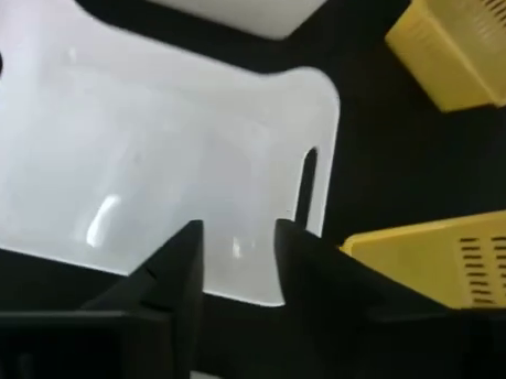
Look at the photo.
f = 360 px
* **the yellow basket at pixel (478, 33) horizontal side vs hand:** right
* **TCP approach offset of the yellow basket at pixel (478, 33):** 28.5cm
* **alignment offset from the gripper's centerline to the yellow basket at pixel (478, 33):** right: 25.1cm / up: 6.8cm
